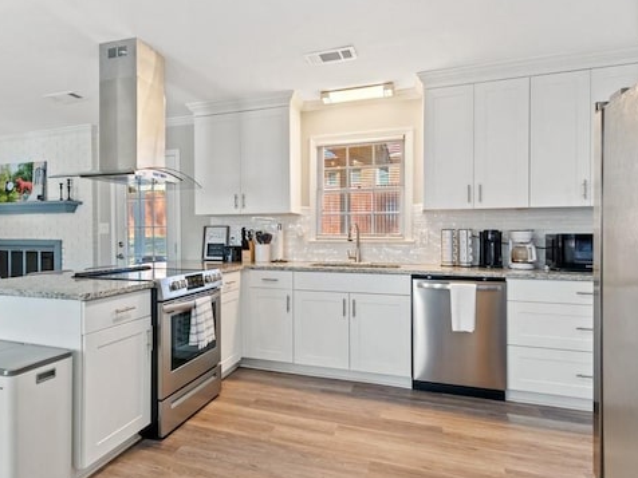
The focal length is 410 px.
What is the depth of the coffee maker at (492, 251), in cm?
342.6
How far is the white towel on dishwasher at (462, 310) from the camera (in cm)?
304.7
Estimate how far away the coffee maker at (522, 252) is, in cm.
329.1
